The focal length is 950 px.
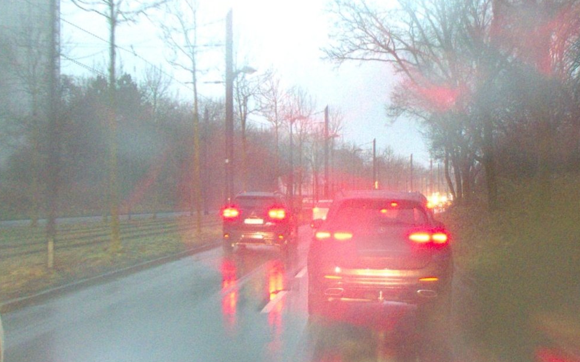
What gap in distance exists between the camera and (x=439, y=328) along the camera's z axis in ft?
36.1

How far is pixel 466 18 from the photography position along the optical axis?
23388 millimetres

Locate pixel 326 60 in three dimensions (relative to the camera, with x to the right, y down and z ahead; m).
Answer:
(1.44, -4.49, 37.23)

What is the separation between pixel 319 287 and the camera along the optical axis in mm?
11152

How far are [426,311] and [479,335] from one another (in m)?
0.68

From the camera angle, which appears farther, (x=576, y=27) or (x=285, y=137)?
(x=576, y=27)

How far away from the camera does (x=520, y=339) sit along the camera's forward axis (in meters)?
10.8

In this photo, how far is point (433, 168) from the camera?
36.5 feet

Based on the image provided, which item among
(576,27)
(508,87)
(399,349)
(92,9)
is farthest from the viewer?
(508,87)

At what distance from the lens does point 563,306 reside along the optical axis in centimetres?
1142

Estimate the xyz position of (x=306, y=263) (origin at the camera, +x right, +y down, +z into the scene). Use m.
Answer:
(0.19, 0.92, 11.17)

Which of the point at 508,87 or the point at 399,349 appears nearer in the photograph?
the point at 399,349

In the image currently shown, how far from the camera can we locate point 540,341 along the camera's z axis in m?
10.2

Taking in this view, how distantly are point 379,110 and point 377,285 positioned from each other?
6.53ft

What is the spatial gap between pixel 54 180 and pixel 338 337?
7.81 meters

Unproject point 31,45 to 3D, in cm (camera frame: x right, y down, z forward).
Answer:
(-1147, -574, 4359)

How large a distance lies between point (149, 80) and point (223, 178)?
1553 inches

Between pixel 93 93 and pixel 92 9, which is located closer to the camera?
pixel 92 9

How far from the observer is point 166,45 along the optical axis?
3302cm

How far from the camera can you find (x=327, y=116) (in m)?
11.3

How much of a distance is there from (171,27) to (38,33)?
44.9 feet

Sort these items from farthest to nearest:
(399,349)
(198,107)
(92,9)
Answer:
1. (198,107)
2. (92,9)
3. (399,349)

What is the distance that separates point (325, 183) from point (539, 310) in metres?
3.17
